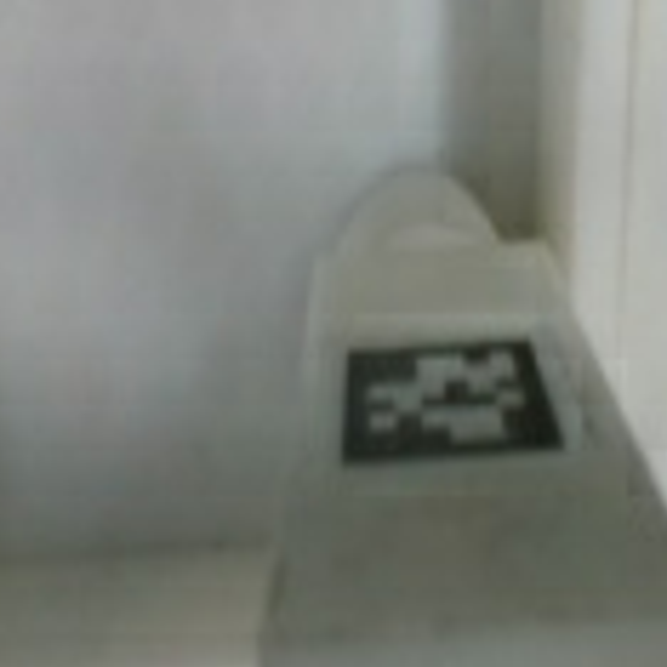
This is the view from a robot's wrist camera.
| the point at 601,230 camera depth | 0.119 m |
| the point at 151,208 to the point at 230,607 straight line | 0.038 m |
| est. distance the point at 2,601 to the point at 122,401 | 0.026 m |
